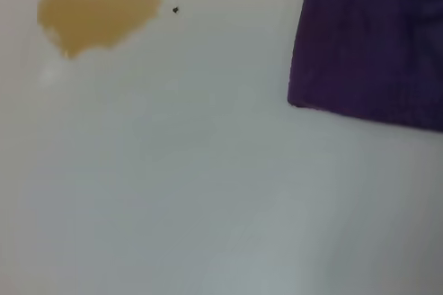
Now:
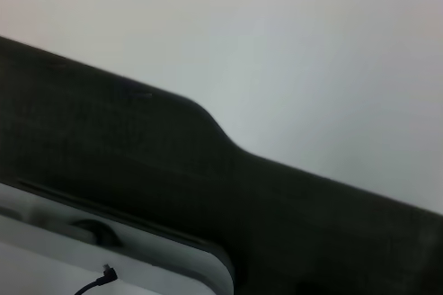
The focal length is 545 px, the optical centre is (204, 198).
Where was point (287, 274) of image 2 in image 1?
out of view
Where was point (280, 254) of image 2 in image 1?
out of view
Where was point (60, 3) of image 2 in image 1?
[24, 279]
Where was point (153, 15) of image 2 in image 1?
[120, 292]
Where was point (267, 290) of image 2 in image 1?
out of view
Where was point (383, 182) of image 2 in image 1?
out of view
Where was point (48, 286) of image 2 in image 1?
out of view
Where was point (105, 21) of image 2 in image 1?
out of view
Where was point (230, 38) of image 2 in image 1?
out of view
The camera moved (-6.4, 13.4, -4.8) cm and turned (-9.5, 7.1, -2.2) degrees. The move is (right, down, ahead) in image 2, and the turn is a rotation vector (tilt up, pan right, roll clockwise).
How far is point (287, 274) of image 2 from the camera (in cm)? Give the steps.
Match in image 1: out of view, so can't triangulate
Depth by eye ≈ 112.0 cm
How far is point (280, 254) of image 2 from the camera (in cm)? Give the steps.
Match in image 1: out of view, so can't triangulate
Depth by eye ≈ 111.7 cm
